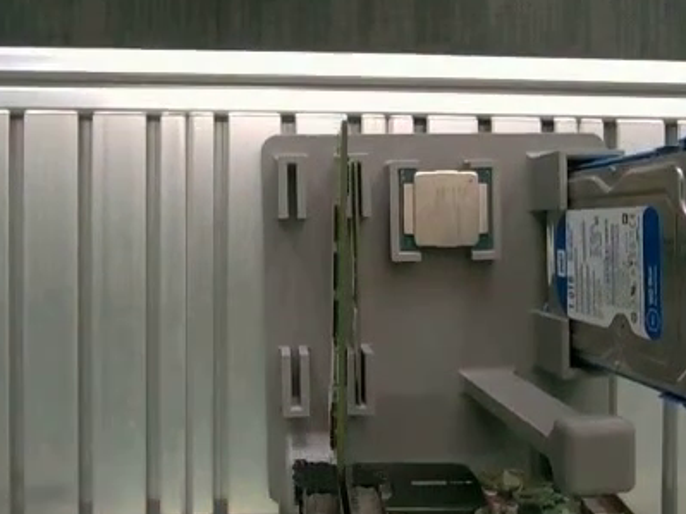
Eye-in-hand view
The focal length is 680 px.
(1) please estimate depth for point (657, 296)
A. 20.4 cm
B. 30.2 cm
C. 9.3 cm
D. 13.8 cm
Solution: B.
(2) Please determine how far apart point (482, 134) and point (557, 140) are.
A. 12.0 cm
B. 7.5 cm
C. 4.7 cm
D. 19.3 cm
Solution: C.
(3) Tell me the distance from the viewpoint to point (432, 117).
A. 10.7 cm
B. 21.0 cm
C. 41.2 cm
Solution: C.
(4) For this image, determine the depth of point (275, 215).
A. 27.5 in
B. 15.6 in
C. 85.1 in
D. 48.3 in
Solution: B.
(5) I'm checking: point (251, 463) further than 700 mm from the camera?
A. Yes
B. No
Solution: B.
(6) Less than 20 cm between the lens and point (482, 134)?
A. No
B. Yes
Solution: A.
